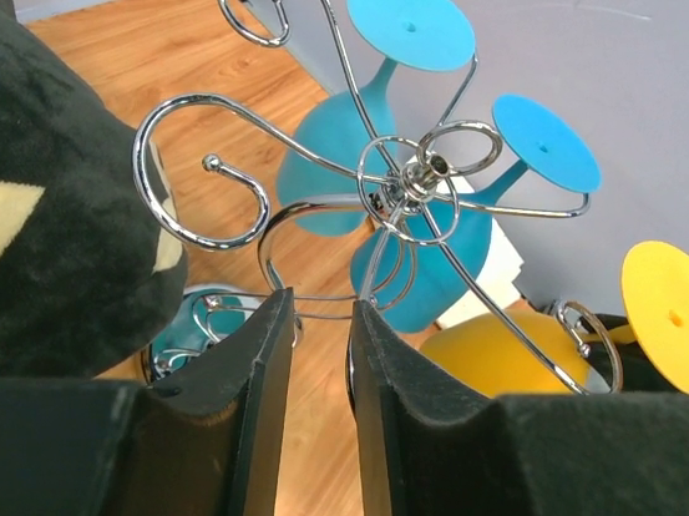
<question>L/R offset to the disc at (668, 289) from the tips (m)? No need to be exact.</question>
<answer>right 0.16 meters</answer>
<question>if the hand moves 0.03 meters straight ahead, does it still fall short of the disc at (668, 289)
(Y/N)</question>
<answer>Y</answer>
